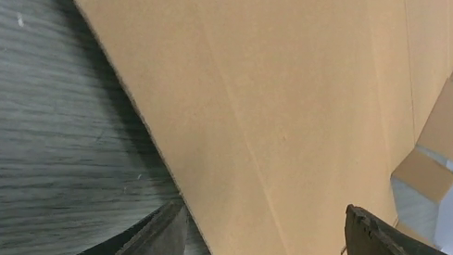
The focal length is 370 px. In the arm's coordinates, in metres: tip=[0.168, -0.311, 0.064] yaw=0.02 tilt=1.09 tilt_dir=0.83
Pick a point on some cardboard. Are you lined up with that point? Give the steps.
Cardboard: at (283, 72)
Going straight down, the gripper lands at: (190, 200)
Gap right in the image ≈ 0.077 m
Gap up in the image ≈ 0.065 m
Image right, in the arm's axes = (cos(yaw), sin(yaw)) = (cos(0.02), sin(0.02)) = (1.000, 0.020)
Image up, in the arm's axes = (-sin(yaw), cos(yaw)) = (-0.020, 1.000)
Move = gap right · image right + gap up · image up = 0.077 · (1.000, 0.020) + 0.065 · (-0.020, 1.000) = (0.076, 0.067) m
New position = tip + move = (0.168, -0.311) + (0.076, 0.067) = (0.244, -0.244) m
Distance to move = √(0.076² + 0.067²) = 0.101 m
Lined up (within 0.02 m)? 0.101 ≥ 0.02, so no
